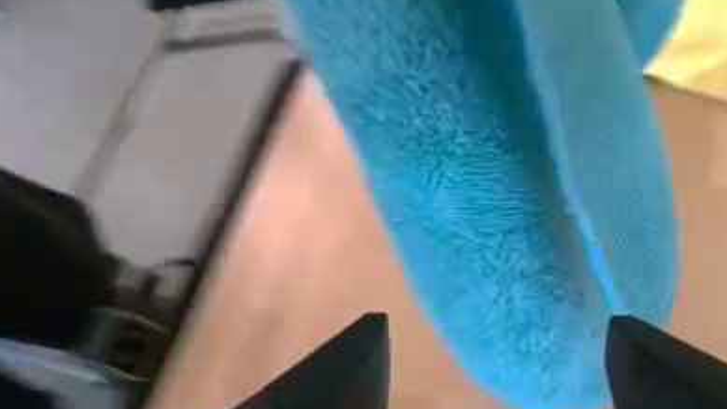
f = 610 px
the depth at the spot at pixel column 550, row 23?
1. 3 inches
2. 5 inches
2
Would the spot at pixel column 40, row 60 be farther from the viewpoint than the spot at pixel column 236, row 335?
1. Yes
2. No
1
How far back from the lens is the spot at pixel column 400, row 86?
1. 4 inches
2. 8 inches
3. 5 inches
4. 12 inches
3
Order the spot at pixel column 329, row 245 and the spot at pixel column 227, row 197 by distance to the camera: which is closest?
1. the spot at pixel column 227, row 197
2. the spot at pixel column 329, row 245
2
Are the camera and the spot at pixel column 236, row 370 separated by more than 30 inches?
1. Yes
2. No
2
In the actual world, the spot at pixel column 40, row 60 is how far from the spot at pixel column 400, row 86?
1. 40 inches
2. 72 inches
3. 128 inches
3
